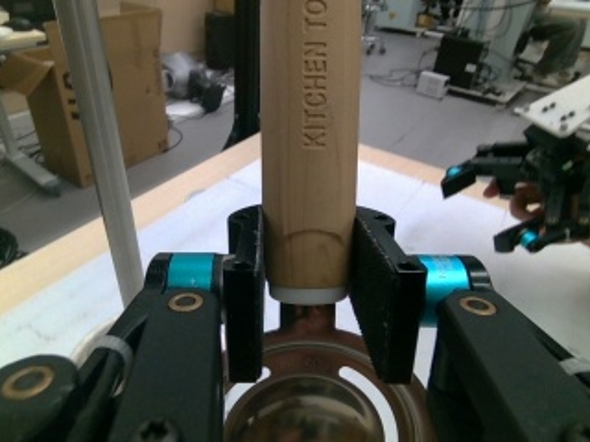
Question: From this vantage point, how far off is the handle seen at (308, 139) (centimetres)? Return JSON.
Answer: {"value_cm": 9}

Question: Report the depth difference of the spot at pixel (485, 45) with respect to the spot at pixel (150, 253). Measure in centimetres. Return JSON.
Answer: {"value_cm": 247}

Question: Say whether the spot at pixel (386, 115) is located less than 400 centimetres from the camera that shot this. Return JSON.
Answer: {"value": true}

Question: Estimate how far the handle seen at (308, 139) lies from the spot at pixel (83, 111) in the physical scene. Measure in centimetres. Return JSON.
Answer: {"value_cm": 17}

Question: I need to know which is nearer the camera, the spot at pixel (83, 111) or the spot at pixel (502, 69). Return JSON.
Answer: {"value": "spot at pixel (83, 111)"}

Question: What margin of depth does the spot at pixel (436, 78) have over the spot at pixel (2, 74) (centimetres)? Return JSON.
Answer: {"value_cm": 160}

